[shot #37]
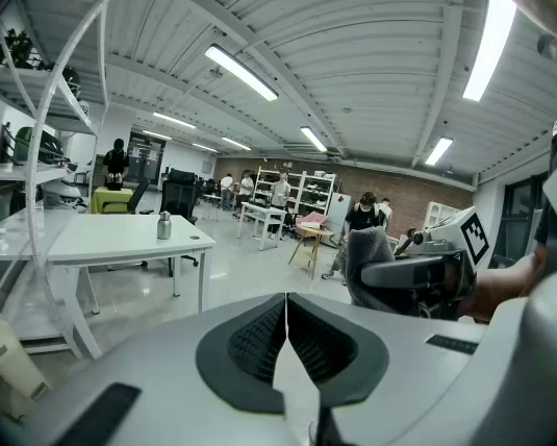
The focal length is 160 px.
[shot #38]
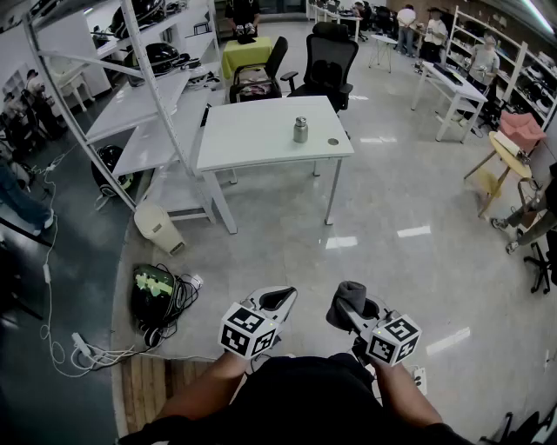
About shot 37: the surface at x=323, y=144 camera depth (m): 3.51
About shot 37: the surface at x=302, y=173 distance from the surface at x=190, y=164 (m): 4.42
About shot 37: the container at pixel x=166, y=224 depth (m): 0.72
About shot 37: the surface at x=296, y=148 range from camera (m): 4.72
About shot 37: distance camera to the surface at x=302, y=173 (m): 5.16
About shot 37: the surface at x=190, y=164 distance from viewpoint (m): 5.60
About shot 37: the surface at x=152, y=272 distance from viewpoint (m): 1.47
